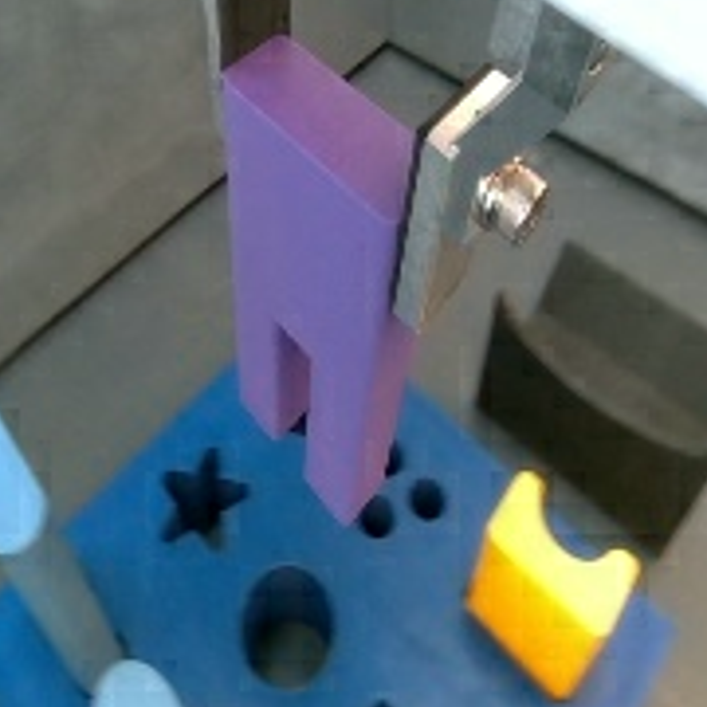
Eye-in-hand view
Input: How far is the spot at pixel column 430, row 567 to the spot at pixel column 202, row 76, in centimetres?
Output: 35.4 cm
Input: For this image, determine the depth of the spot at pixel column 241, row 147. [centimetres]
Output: 15.2 cm
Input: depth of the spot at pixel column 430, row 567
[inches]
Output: 11.5 in
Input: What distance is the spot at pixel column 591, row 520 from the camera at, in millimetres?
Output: 365 mm
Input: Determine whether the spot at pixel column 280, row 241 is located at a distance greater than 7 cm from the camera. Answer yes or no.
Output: Yes
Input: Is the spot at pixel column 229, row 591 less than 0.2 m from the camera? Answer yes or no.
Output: No
